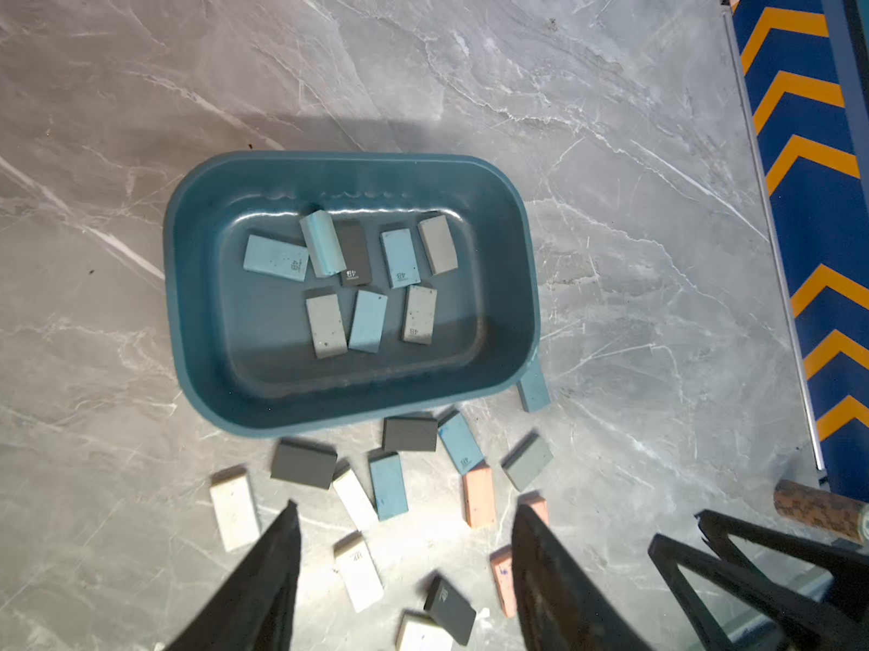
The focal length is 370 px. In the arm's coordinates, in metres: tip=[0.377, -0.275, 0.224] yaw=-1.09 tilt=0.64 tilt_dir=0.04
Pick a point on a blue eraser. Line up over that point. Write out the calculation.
Blue eraser: pixel (274, 259)
Spot straight below the gripper: (341, 430)
Offset right in the image ≈ -0.045 m
Offset up in the image ≈ 0.112 m
Image right, in the arm's axes = (cos(yaw), sin(yaw)) = (cos(-1.09), sin(-1.09)) = (0.462, -0.887)
Image up, in the arm's axes = (-sin(yaw), cos(yaw)) = (0.887, 0.462)
Move = offset right · image right + offset up · image up = -0.045 · (0.462, -0.887) + 0.112 · (0.887, 0.462) = (0.079, 0.092) m
Target = tip + move = (0.377, -0.275) + (0.079, 0.092) = (0.456, -0.183) m
Distance to move = √(0.079² + 0.092²) = 0.121 m
Already lined up (within 0.02 m)? 0.121 ≥ 0.02, so no
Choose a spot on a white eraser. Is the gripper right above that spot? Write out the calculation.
White eraser: pixel (231, 491)
Spot straight below the gripper: (341, 430)
Offset right in the image ≈ -0.069 m
Offset up in the image ≈ -0.046 m
Image right, in the arm's axes = (cos(yaw), sin(yaw)) = (cos(-1.09), sin(-1.09)) = (0.462, -0.887)
Image up, in the arm's axes = (-sin(yaw), cos(yaw)) = (0.887, 0.462)
Move = offset right · image right + offset up · image up = -0.069 · (0.462, -0.887) + (-0.046) · (0.887, 0.462) = (-0.073, 0.040) m
Target = tip + move = (0.377, -0.275) + (-0.073, 0.040) = (0.304, -0.235) m
Distance to move = √((-0.073)² + 0.040²) = 0.083 m
Lined up (within 0.02 m)? 0.083 ≥ 0.02, so no
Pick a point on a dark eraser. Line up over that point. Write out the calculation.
Dark eraser: pixel (303, 464)
Spot straight below the gripper: (341, 430)
Offset right in the image ≈ -0.020 m
Offset up in the image ≈ -0.032 m
Image right, in the arm's axes = (cos(yaw), sin(yaw)) = (cos(-1.09), sin(-1.09)) = (0.462, -0.887)
Image up, in the arm's axes = (-sin(yaw), cos(yaw)) = (0.887, 0.462)
Move = offset right · image right + offset up · image up = -0.020 · (0.462, -0.887) + (-0.032) · (0.887, 0.462) = (-0.038, 0.003) m
Target = tip + move = (0.377, -0.275) + (-0.038, 0.003) = (0.339, -0.272) m
Distance to move = √((-0.038)² + 0.003²) = 0.038 m
Already lined up (within 0.02 m)? 0.038 ≥ 0.02, so no
